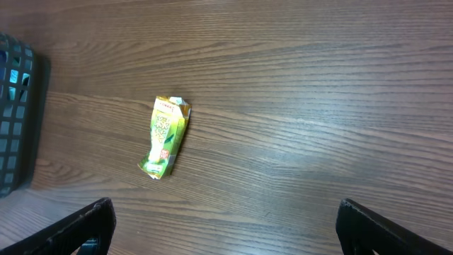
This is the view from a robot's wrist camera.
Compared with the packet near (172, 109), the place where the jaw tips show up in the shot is lower.
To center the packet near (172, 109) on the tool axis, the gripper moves 9 centimetres to the left and 6 centimetres down.
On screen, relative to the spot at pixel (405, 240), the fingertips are higher.
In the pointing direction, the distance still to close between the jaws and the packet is 29 centimetres.
